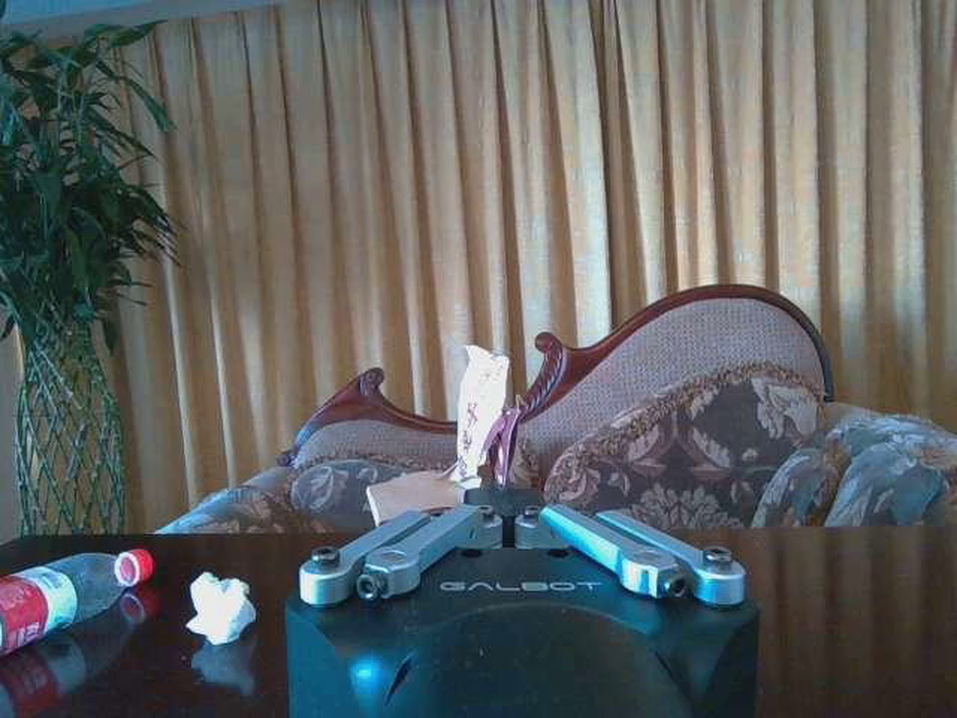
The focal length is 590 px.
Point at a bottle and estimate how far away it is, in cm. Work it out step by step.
Pixel: (57, 594)
Opposite edges: (56, 561), (81, 619)
Size in the image = sqrt((81 - 56)^2 + (619 - 561)^2) = 63 px
Actual size ≈ 5.5 cm
Depth = focal length * actual size / size in the image = 590 * 5.5 / 63 = 51.5 cm
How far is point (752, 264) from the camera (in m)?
2.22
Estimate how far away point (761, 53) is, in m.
2.16
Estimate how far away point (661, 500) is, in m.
1.45
